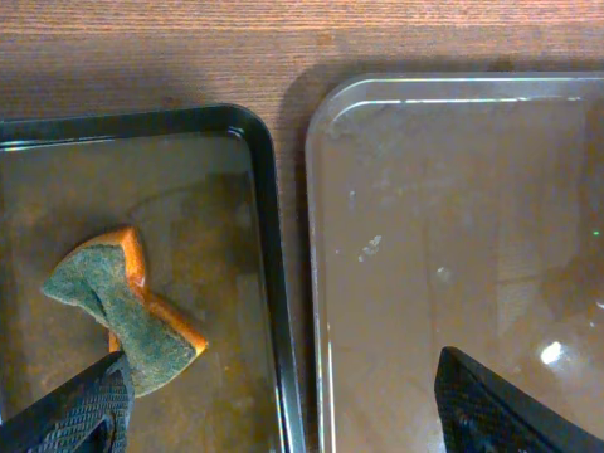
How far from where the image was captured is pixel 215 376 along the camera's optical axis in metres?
0.27

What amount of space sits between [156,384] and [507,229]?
0.842 feet

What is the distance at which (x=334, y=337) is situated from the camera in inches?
10.99

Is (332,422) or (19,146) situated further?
(332,422)

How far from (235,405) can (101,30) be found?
0.25 meters

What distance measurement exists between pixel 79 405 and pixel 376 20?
0.27m

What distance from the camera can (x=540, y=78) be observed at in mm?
291

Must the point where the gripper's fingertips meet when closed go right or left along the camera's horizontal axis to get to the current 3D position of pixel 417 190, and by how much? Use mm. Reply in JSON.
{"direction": "right", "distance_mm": 82}

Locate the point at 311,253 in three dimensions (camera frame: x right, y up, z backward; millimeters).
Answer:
(6, -18, -268)

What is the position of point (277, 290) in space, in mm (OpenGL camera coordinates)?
(-16, -40, -256)

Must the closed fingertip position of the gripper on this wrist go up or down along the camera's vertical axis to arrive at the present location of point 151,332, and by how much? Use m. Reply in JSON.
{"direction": "down", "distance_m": 0.026}

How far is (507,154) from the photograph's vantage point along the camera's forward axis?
293 mm

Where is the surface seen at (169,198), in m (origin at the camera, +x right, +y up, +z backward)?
(-0.082, 0.017, -0.249)

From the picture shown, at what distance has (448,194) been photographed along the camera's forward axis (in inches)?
11.28

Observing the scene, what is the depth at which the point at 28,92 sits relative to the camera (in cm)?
23.1

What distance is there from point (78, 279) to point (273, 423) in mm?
158

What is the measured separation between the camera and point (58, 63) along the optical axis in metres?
0.23

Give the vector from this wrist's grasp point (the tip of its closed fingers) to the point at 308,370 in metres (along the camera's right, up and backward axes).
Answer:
(0.009, -0.064, -0.183)

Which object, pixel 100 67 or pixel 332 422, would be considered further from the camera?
pixel 332 422

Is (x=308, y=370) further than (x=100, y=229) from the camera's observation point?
Yes

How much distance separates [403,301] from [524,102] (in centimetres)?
16.4

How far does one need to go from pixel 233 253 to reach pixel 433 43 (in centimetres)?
19.4

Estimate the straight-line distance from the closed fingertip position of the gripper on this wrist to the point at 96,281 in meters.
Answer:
0.16

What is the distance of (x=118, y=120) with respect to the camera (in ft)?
0.71

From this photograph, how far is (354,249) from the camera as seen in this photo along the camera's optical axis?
27.6 centimetres
